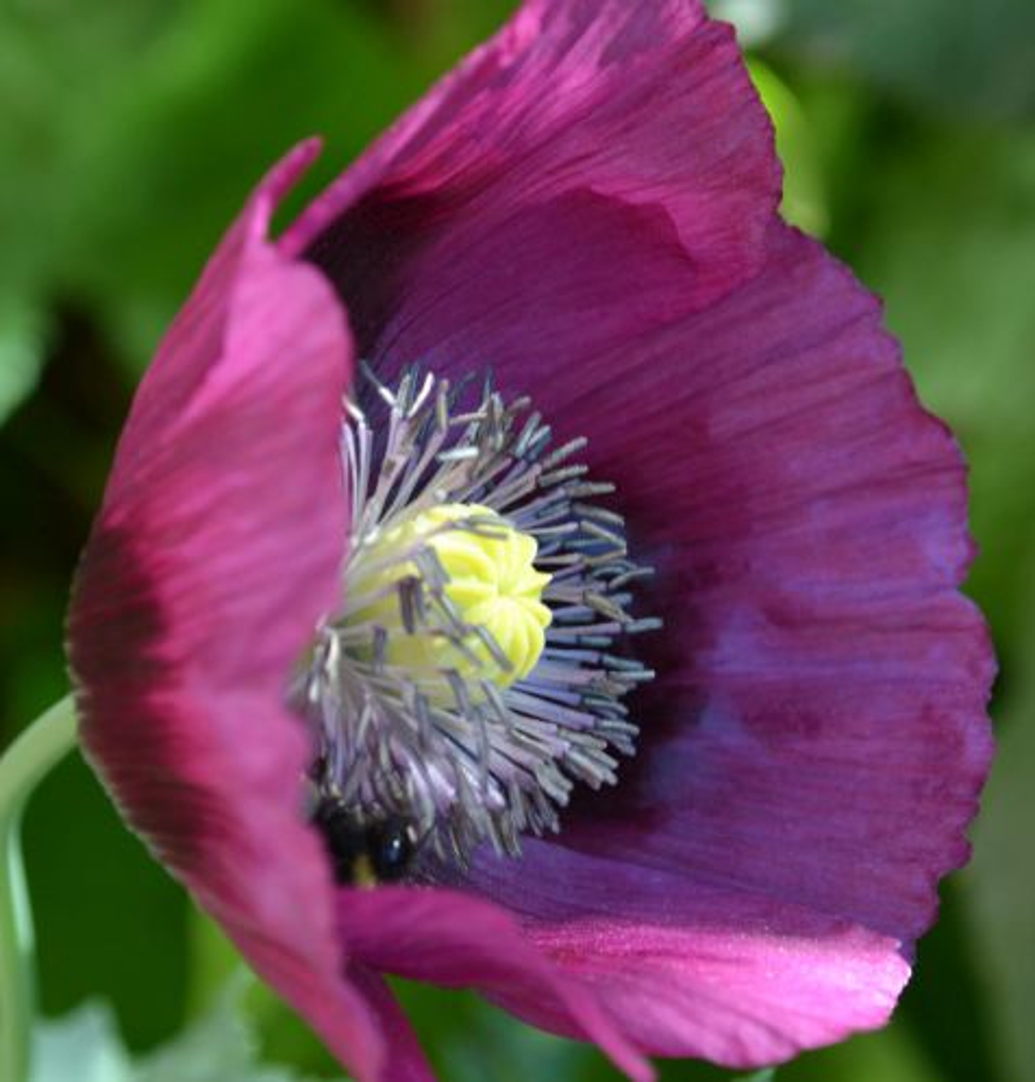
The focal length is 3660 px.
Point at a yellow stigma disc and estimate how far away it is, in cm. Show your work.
Pixel: (468, 589)
Endpoints: (364, 548), (542, 646)
Span in pixels = sqrt((542 - 364)^2 + (646 - 548)^2) = 203 px
Physical span ≈ 1.8 cm
Depth = focal length * physical span / span in pixels = 3660 * 1.8 / 203 = 32.5 cm
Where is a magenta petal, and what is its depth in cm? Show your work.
Pixel: (696, 959)
Endpoints: (475, 881), (888, 1007)
Span in pixels = sqrt((888 - 475)^2 + (1007 - 881)^2) = 432 px
Physical span ≈ 3.5 cm
Depth = focal length * physical span / span in pixels = 3660 * 3.5 / 432 = 29.7 cm
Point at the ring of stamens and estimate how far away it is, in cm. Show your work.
Pixel: (470, 705)
Endpoints: (462, 383), (470, 852)
Span in pixels = sqrt((470 - 462)^2 + (852 - 383)^2) = 469 px
Physical span ≈ 4.2 cm
Depth = focal length * physical span / span in pixels = 3660 * 4.2 / 469 = 32.8 cm
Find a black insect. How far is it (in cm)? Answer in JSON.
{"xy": [366, 844], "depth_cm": 30.6}
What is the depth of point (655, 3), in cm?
30.8
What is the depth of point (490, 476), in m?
0.334
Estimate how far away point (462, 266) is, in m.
0.331
